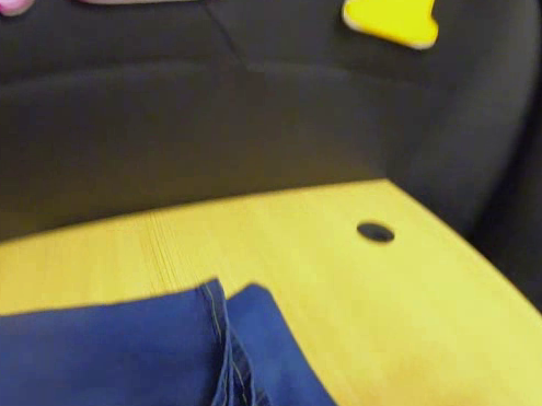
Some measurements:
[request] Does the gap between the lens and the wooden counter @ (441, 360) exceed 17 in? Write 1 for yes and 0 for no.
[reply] 0
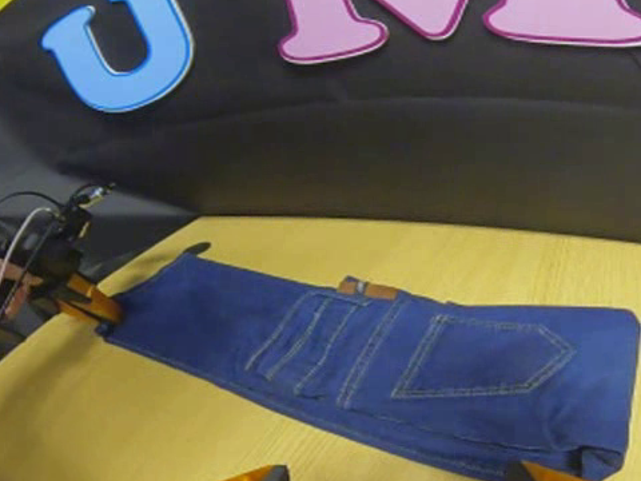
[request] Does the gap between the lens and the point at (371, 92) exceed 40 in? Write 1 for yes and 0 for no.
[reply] 0
